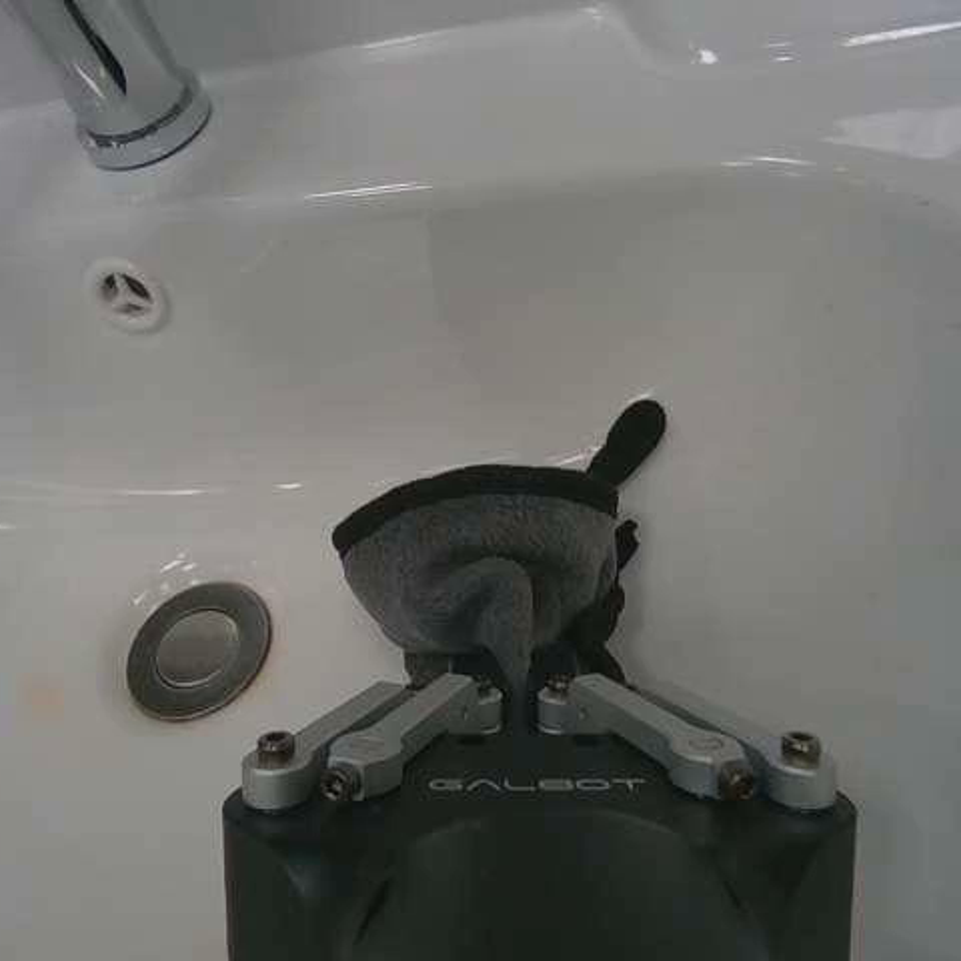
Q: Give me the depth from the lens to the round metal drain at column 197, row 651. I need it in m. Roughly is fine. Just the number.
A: 0.31
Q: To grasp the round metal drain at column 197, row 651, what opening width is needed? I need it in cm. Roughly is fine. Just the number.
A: 6
